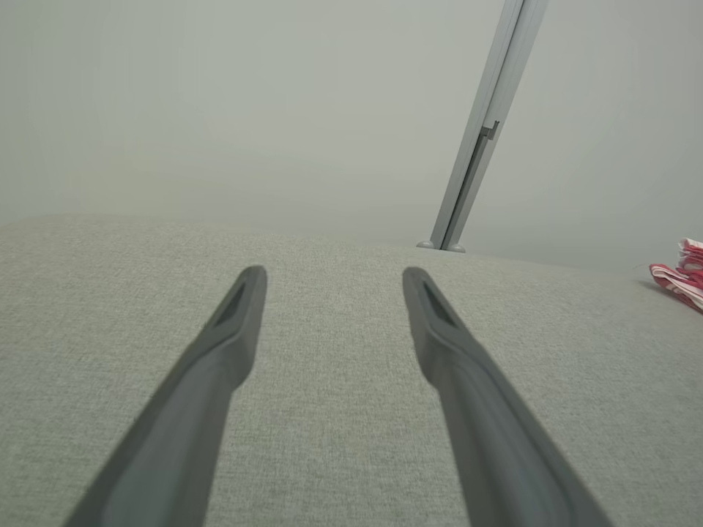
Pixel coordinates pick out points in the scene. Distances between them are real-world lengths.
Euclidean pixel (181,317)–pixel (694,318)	56.2 cm
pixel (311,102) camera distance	63.4 cm
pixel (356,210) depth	74.2 cm
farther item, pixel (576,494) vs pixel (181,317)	pixel (181,317)
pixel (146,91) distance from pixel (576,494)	76.9 cm
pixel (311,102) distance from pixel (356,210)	22.5 cm
